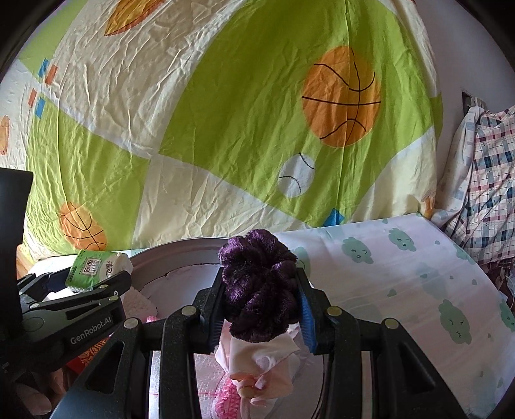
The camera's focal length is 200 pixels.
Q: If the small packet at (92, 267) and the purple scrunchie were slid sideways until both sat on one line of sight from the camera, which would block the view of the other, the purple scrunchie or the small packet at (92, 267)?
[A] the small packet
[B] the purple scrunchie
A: B
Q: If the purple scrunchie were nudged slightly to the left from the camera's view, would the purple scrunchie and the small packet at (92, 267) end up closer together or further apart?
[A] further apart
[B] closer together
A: B
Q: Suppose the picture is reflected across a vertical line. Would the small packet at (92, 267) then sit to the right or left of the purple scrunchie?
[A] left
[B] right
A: B
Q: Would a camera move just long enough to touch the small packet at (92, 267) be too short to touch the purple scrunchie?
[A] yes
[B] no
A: B
